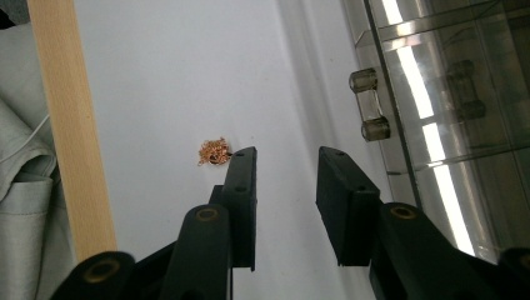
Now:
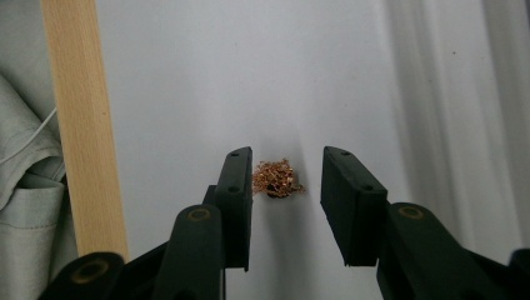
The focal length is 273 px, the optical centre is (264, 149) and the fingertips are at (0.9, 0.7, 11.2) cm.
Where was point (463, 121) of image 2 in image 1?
[341, 105]
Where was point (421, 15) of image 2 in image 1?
[308, 36]
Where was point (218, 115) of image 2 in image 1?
[173, 111]
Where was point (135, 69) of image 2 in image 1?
[112, 82]
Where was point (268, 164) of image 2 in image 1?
[210, 142]
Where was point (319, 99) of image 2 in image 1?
[244, 95]
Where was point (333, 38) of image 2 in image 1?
[250, 53]
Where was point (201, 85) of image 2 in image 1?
[161, 90]
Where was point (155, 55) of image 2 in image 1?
[126, 71]
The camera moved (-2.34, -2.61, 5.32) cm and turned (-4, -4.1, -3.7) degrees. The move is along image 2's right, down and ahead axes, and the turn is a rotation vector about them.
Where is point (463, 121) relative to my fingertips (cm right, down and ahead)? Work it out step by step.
Match in image 1: (341, 105)
Lens distortion: small
With the camera's turn undone = (341, 105) rotated by (4, 4.1, 3.7) degrees = (367, 90)
Disparity in x = 367 - 463 = -96 px
Pixels from centre = 367 - 264 = 103 px
Depth = (focal length · move right - pixels from centre · move ahead) / disparity = (273 · (-2.34) - 103 · 5.32) / (-96) = (-638.82 - 547.96) / (-96) = -1186.78 / (-96) = 12.4 cm
Right of the camera = (x - centre x) · depth / focal length = (463 - 264) · 12.4 / 273 = 9.0 cm
Down from the camera = (y - centre y) · depth / focal length = (121 - 149) · 12.4 / 273 = -1.3 cm
From the fingertips = (right, down, depth) - fingertips = (9.0, -1.3, 12.4) - (0.9, 0.7, 11.2) = (8.1, -2.0, 1.2) cm
Between the fingers? no
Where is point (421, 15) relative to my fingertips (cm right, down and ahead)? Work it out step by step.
Match in image 1: (308, 36)
Lens distortion: small
With the camera's turn undone = (308, 36) rotated by (4, 4.1, 3.7) degrees = (338, 15)
Disparity in x = 338 - 421 = -83 px
Pixels from centre = 338 - 264 = 74 px
Depth = (focal length · move right - pixels from centre · move ahead) / disparity = (273 · (-2.34) - 74 · 5.32) / (-83) = (-638.82 - 393.68) / (-83) = -1032.5 / (-83) = 12.4 cm
Right of the camera = (x - centre x) · depth / focal length = (421 - 264) · 12.4 / 273 = 7.1 cm
Down from the camera = (y - centre y) · depth / focal length = (15 - 149) · 12.4 / 273 = -6.1 cm
From the fingertips = (right, down, depth) - fingertips = (7.1, -6.1, 12.4) - (0.9, 0.7, 11.2) = (6.2, -6.8, 1.2) cm
Between the fingers? no
